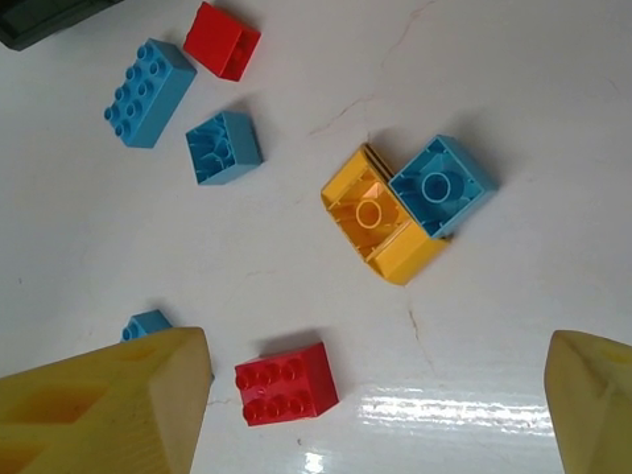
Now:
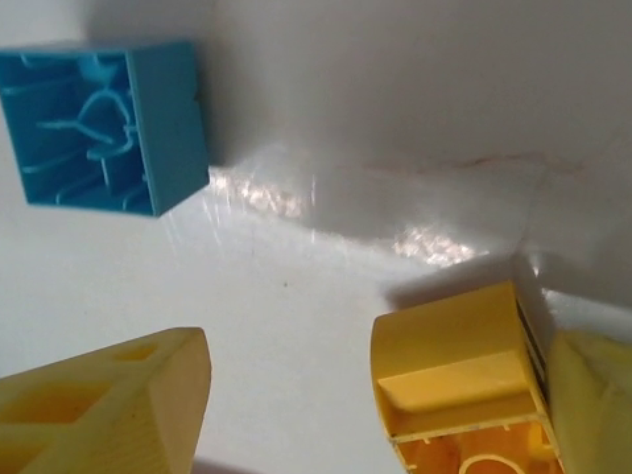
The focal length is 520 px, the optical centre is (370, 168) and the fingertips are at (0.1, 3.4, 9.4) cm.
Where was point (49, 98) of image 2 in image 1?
[205, 146]
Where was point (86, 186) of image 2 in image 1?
[216, 173]
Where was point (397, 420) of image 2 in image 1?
[329, 203]
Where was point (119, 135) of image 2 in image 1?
[226, 153]
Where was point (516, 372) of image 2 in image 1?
[364, 164]
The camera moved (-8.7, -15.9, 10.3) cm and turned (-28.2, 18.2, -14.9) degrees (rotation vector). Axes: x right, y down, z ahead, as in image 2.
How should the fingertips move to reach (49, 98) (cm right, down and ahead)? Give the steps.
Same point in image 1: (205, 146)
Lens distortion: small
With the camera's turn undone = (205, 146) rotated by (28.2, -18.2, 14.9) degrees = (-9, -267)
Shift in y = -267 - 98 = -365 px
Pixels from centre = -267 - 168 = -435 px
Depth = (focal length · move down - pixels from centre · move ahead) / shift = (520 · (-15.9) - (-435) · 10.3) / (-365) = (-8268 - (-4480.5)) / (-365) = -3787.5 / (-365) = 10.4 cm
Right of the camera = (x - centre x) · depth / focal length = (49 - 370) · 10.4 / 520 = -6.4 cm
Down from the camera = (y - centre y) · depth / focal length = (98 - 168) · 10.4 / 520 = -1.4 cm
From the fingertips = (right, down, depth) - fingertips = (-6.4, -1.4, 10.4) - (0.1, 3.4, 9.4) = (-6.5, -4.8, 1.0) cm
Between the fingers? no
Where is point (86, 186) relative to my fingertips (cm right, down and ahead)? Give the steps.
Same point in image 1: (216, 173)
Lens distortion: small
With the camera's turn undone = (216, 173) rotated by (28.2, -18.2, 14.9) degrees = (8, -216)
Shift in y = -216 - 186 = -402 px
Pixels from centre = -216 - 168 = -384 px
Depth = (focal length · move down - pixels from centre · move ahead) / shift = (520 · (-15.9) - (-384) · 10.3) / (-402) = (-8268 - (-3955.2)) / (-402) = -4312.8 / (-402) = 10.7 cm
Right of the camera = (x - centre x) · depth / focal length = (86 - 370) · 10.7 / 520 = -5.8 cm
Down from the camera = (y - centre y) · depth / focal length = (186 - 168) · 10.7 / 520 = 0.4 cm
From the fingertips = (right, down, depth) - fingertips = (-5.8, 0.4, 10.7) - (0.1, 3.4, 9.4) = (-5.9, -3.0, 1.3) cm
Between the fingers? no
